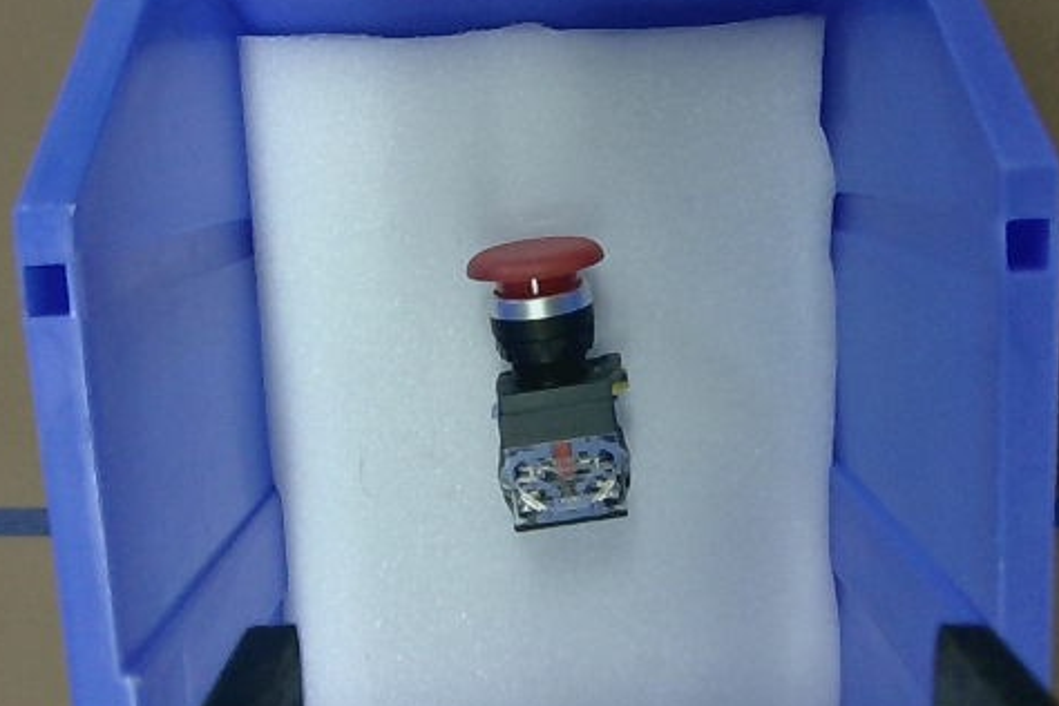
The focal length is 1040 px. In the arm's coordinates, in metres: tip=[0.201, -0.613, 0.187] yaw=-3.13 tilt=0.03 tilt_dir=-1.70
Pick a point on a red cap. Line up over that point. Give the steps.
Red cap: at (544, 264)
Where the gripper would land: (593, 446)
Gap right in the picture ≈ -0.012 m
Gap up in the picture ≈ 0.051 m
Picture right, in the arm's axes = (cos(yaw), sin(yaw)) = (cos(-3.13), sin(-3.13)) = (-1.000, -0.012)
Picture up, in the arm's axes = (-sin(yaw), cos(yaw)) = (0.012, -1.000)
Move = gap right × picture right + gap up × picture up = -0.012 × (-1.000, -0.012) + 0.051 × (0.012, -1.000) = (0.013, -0.051) m
Target = tip + move = (0.201, -0.613) + (0.013, -0.051) = (0.214, -0.664) m
Length of the move = √(0.013² + (-0.051)²) = 0.053 m
Already lined up (within 0.02 m)? 0.053 ≥ 0.02, so no
